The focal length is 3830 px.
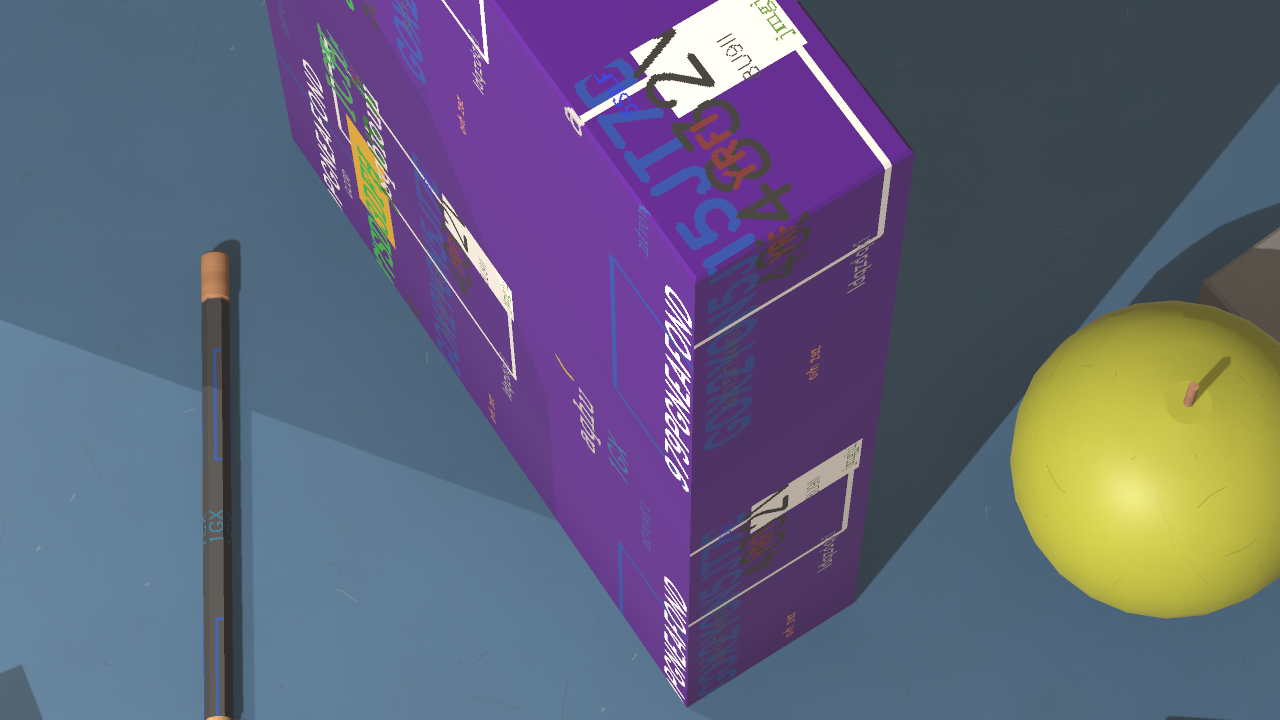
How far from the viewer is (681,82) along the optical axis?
0.763 meters

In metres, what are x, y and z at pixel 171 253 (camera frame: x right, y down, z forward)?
(-0.127, -0.029, 1.039)

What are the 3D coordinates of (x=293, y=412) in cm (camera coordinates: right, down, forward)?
(-9.2, 1.4, 102.0)

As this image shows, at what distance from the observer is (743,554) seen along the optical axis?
90.7 cm

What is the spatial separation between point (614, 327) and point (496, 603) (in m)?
0.188

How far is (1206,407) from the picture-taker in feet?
3.081

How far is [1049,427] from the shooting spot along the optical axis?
0.952 meters

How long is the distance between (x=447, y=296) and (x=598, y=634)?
0.097 meters

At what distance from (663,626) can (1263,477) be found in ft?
0.501

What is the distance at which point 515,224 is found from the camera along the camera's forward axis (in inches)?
33.87

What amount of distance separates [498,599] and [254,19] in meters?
0.186

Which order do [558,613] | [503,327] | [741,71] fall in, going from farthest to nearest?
[558,613] > [503,327] > [741,71]

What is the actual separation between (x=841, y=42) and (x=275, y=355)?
0.592ft

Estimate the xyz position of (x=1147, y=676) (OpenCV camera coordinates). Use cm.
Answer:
(13.1, 8.2, 99.0)

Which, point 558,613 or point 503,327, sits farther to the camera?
point 558,613

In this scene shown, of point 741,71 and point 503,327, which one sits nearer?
point 741,71

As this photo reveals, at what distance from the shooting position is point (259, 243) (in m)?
1.040

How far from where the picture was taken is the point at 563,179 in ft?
2.613

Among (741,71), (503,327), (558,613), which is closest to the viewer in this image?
(741,71)

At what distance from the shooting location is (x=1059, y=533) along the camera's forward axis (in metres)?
0.955

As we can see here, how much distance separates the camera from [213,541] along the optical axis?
3.275 ft

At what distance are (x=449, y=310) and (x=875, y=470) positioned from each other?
0.122m
